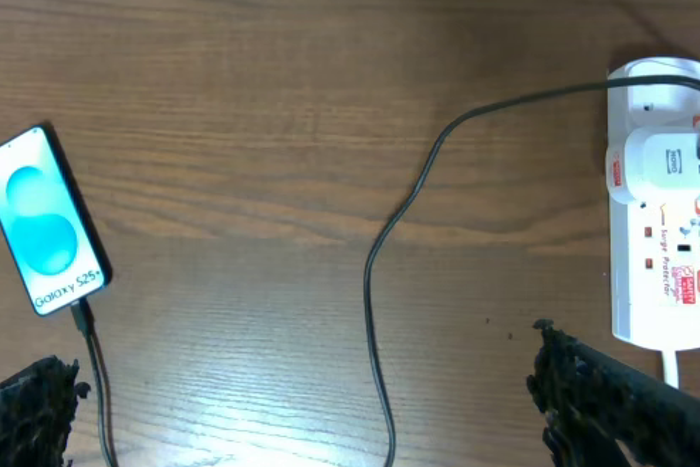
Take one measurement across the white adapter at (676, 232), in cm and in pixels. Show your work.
Physical size ≈ 18.0 cm
Endpoints: (676, 85), (676, 349)
Apparent size = 349 - 85 = 264 px
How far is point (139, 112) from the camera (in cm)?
40.0
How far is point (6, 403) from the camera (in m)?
0.075
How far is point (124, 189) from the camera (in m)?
0.399
